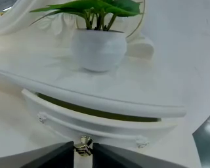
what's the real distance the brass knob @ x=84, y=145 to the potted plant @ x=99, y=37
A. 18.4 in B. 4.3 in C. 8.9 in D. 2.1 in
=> B
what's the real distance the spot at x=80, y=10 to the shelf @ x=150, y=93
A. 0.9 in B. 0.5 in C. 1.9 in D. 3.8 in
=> D
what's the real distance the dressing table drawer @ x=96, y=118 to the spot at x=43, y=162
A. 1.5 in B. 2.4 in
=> B
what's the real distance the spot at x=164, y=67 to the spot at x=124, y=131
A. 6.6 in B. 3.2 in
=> A
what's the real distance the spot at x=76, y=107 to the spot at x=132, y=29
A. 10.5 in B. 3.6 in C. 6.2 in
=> C
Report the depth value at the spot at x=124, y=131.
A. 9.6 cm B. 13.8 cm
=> A
